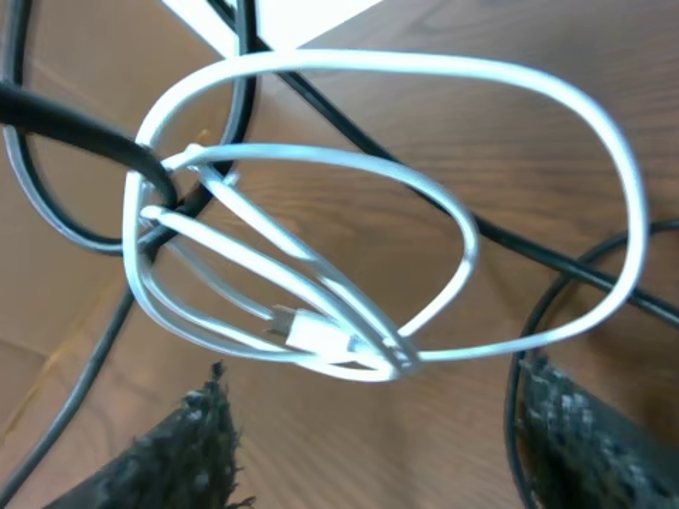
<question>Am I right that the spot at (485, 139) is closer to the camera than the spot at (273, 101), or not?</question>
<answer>yes</answer>
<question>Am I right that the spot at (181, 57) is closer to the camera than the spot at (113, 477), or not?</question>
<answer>no</answer>
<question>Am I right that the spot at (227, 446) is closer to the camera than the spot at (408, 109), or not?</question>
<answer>yes</answer>
